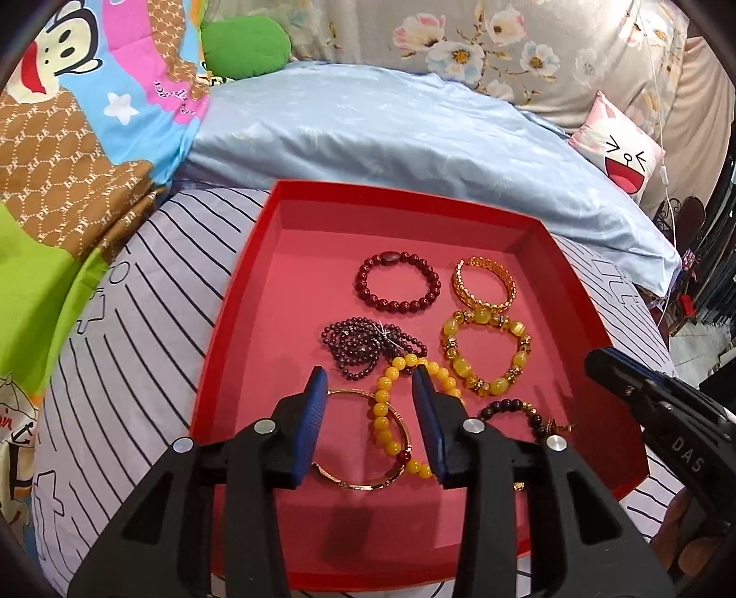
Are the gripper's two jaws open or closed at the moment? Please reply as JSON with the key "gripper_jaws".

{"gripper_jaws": "open"}

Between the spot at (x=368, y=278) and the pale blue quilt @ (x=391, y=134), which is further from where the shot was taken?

the pale blue quilt @ (x=391, y=134)

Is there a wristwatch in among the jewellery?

No, no wristwatch is visible.

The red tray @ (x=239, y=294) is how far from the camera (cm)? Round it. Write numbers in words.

fourteen centimetres

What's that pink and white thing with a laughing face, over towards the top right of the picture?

It's a small cushion with a laughing cartoon face on it.

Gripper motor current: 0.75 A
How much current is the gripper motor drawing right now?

The gripper motor is drawing 0.75 A.

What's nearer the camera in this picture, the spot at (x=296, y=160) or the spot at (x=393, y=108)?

the spot at (x=296, y=160)

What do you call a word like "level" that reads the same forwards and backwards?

A word that reads the same in both directions is called a palindrome.

